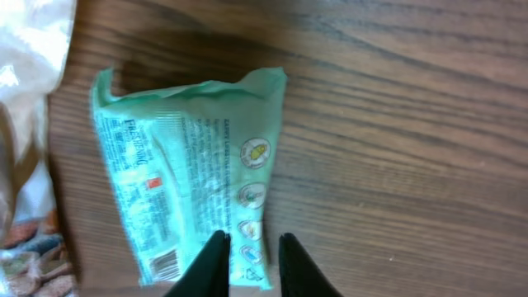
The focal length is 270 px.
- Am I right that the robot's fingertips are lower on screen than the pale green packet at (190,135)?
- Yes.
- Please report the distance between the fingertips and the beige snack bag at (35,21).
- 11.0 centimetres from the fingertips.
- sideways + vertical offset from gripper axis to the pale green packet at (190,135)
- The gripper should go 2.6 centimetres to the left and 3.4 centimetres up.
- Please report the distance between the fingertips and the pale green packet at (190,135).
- 4.7 centimetres from the fingertips.
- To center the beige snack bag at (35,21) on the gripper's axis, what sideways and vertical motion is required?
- To line the gripper up with the beige snack bag at (35,21) in its own frame, it should move 7.7 centimetres to the left and 7.3 centimetres up.
